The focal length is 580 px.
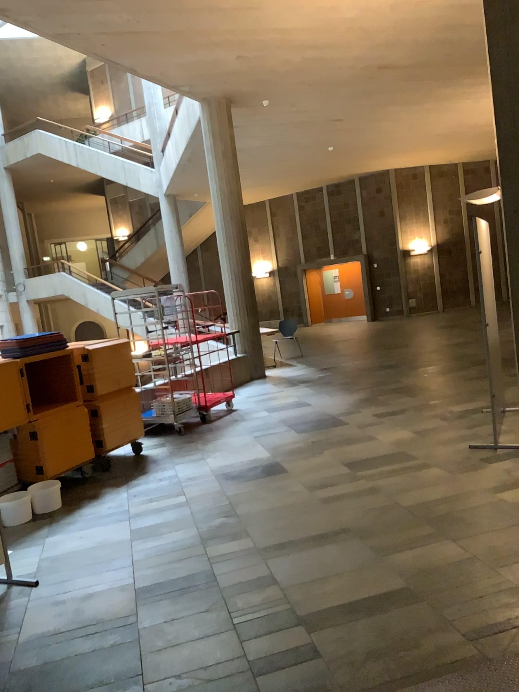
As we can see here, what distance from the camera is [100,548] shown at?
12.6 ft

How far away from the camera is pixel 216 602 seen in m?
3.01

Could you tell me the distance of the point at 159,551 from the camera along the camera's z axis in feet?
12.1

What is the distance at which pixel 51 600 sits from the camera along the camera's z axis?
3254 mm

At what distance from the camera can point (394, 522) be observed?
12.0 ft

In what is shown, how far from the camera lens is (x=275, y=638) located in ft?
8.73

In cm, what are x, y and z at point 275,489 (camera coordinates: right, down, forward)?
(12, 113, 448)

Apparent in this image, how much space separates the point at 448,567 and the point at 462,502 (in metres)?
0.85

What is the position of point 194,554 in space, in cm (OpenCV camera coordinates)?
(-41, 130, 358)

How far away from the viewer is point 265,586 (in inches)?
122

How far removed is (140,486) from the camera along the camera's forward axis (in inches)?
195

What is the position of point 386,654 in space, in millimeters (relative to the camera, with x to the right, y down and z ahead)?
(533, 1311, 2443)

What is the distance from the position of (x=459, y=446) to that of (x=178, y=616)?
2893 millimetres

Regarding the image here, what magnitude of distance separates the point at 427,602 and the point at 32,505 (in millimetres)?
3097

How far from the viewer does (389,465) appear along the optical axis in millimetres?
4684
